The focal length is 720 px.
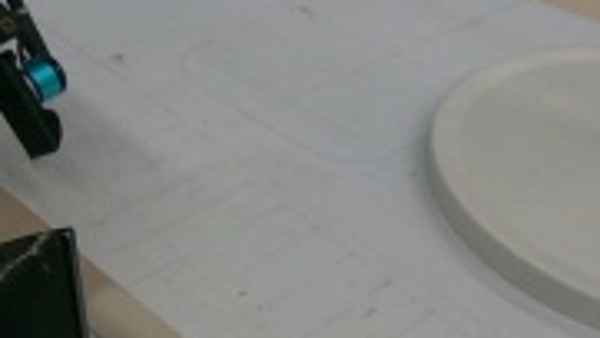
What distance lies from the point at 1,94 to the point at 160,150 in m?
0.069

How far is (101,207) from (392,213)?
115mm

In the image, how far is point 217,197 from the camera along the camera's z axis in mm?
294

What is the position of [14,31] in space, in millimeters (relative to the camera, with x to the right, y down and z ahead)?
(-105, -50, 278)

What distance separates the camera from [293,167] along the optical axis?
1.019 feet

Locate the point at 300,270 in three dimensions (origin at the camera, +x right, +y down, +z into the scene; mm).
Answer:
(0, 36, 257)

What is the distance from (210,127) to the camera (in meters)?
0.338

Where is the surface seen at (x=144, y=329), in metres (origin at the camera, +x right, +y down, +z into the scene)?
(-0.047, 0.049, 0.221)

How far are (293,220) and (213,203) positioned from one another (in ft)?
0.111

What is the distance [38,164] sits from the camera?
314mm

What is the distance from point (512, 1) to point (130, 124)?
0.861 feet

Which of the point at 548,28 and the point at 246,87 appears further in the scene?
the point at 548,28

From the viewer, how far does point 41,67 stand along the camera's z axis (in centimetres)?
28.2

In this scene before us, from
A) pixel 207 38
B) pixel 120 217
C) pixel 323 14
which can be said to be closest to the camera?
pixel 120 217

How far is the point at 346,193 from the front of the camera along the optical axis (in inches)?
11.62

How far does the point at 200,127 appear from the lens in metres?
0.338

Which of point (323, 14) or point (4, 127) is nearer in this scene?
point (4, 127)

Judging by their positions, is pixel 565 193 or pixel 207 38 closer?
pixel 565 193

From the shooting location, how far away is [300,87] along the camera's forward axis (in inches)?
14.57

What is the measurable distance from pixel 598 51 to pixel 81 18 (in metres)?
0.293

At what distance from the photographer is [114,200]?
0.293 metres

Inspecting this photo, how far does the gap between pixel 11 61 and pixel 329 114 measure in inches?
5.53

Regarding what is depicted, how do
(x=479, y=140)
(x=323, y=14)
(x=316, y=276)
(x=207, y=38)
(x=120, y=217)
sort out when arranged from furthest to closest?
1. (x=323, y=14)
2. (x=207, y=38)
3. (x=479, y=140)
4. (x=120, y=217)
5. (x=316, y=276)
